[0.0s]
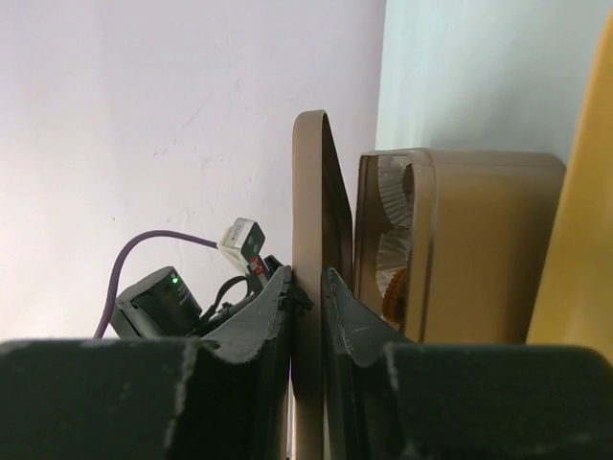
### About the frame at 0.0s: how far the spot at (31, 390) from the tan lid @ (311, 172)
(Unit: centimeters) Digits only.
12

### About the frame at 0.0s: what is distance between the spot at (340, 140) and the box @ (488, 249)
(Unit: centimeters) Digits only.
49

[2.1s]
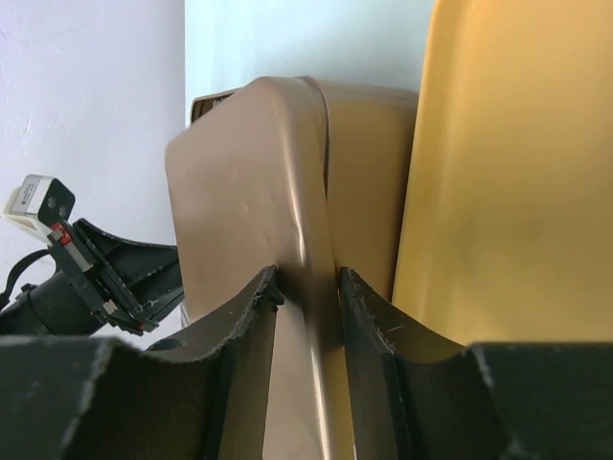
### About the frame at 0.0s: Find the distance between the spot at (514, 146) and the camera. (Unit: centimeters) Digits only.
18

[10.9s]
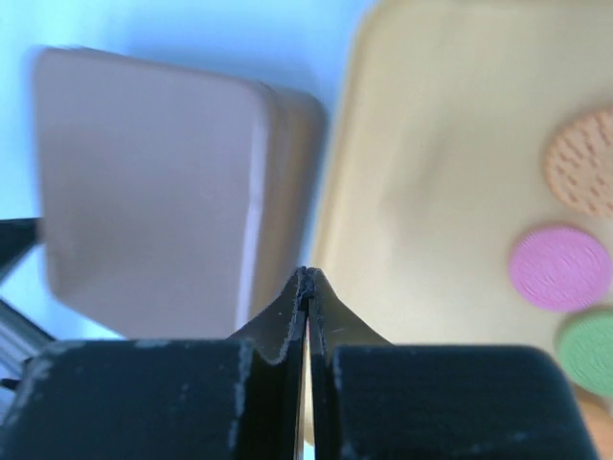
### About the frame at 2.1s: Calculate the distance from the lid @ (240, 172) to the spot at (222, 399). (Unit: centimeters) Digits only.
11

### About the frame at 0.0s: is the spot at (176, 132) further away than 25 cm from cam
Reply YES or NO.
YES

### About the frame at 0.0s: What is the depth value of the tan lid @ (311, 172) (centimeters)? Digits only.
14

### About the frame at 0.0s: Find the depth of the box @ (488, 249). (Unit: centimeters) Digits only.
16

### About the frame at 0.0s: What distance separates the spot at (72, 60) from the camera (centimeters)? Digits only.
59

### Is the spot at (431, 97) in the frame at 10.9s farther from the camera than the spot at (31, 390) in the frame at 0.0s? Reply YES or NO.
YES

